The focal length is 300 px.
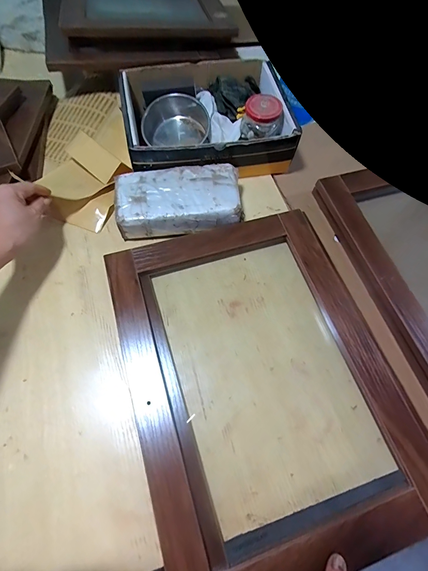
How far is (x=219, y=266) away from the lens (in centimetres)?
51.1

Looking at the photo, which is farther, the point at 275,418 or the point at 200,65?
the point at 200,65

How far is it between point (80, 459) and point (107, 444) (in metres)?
0.037

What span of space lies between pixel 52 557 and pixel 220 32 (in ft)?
2.896

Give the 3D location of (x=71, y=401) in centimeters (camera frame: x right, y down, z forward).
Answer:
(-19.8, 16.1, 41.6)

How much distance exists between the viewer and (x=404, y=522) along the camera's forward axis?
1.132ft

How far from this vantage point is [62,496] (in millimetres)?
373

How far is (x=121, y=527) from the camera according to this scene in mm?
361

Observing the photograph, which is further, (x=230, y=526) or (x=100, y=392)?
(x=100, y=392)

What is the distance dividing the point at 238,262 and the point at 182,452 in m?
0.297

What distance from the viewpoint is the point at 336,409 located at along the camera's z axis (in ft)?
1.389

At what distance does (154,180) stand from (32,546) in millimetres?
519

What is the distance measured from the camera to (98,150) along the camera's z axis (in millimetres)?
619

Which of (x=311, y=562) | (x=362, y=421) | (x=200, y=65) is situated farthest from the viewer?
(x=200, y=65)

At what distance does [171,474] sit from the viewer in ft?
1.215

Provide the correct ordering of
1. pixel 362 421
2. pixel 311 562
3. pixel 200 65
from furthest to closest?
pixel 200 65, pixel 362 421, pixel 311 562

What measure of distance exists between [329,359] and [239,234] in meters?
0.244

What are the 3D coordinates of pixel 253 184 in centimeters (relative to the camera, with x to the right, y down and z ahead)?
(7.9, -20.0, 59.7)

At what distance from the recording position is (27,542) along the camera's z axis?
0.353 metres

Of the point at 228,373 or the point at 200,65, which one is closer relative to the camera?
the point at 228,373

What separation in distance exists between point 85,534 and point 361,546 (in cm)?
31.8

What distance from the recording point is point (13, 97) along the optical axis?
556 mm

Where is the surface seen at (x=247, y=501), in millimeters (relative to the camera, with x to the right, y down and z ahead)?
(42, 269, 372)
